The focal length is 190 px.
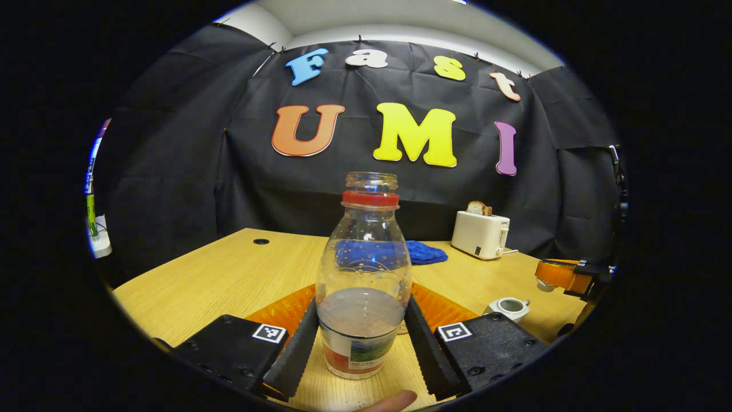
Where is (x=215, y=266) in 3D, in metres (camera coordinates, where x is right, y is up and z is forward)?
(-0.324, -0.145, 0.273)

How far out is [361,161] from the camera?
633 millimetres

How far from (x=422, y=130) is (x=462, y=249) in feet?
1.758

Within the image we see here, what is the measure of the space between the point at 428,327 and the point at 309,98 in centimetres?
86.0

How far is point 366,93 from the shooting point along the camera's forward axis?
2.049 feet

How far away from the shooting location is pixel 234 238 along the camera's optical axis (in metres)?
0.461

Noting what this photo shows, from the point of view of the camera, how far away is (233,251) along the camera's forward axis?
0.376 meters

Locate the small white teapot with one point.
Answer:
[509,308]

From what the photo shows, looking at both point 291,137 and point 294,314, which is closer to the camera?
point 294,314

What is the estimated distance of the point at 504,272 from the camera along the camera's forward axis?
37.8cm

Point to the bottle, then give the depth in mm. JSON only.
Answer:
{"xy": [364, 274], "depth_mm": 87}

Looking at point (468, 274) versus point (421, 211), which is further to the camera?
point (421, 211)

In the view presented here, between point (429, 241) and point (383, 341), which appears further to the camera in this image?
point (429, 241)

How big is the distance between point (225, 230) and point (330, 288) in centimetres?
75.8

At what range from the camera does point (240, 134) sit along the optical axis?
56.6 centimetres

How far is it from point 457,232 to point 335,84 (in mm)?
872

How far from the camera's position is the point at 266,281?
28.6 cm

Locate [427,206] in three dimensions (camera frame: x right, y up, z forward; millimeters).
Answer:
(237, 5, 658)

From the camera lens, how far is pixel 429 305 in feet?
0.310
